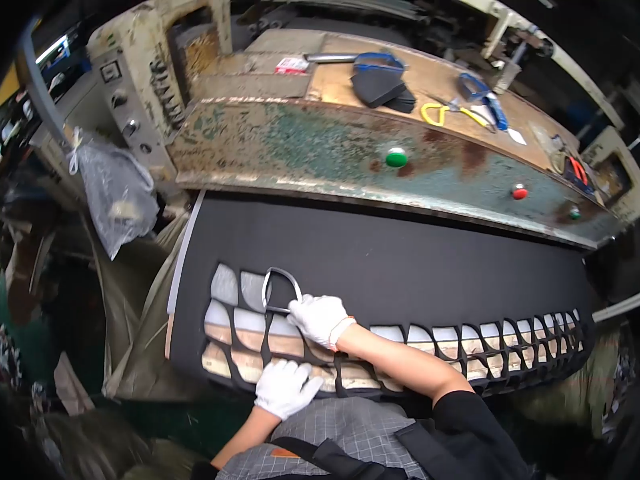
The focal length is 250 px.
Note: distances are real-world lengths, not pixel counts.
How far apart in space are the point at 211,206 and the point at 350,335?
43.3 cm

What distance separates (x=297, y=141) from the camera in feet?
1.384

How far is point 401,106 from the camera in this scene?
374 mm

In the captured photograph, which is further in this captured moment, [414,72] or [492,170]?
[414,72]

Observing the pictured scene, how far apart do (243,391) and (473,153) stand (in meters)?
0.664

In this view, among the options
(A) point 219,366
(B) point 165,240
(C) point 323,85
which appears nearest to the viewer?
(C) point 323,85

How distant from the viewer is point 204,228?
1.766ft

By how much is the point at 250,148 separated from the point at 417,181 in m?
0.351

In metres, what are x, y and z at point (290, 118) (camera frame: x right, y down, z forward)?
(-0.053, -0.202, 0.373)

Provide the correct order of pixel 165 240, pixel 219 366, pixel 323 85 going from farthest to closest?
pixel 165 240
pixel 219 366
pixel 323 85

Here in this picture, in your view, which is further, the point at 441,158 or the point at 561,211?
the point at 561,211

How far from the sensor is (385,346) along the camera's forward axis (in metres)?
0.389

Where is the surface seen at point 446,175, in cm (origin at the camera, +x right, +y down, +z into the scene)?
(26.2, -13.7, 45.3)

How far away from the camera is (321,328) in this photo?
406 mm

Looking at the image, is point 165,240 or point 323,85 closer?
point 323,85

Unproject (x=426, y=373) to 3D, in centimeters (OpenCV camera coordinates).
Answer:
(17.8, 23.0, 34.7)

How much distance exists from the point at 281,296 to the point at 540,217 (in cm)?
77.2

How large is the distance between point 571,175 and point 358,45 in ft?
2.303

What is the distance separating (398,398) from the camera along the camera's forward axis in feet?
1.447

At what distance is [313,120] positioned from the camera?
37.6 centimetres

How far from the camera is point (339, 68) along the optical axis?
1.437 ft

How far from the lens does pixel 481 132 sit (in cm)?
40.3

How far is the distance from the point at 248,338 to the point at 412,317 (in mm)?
363
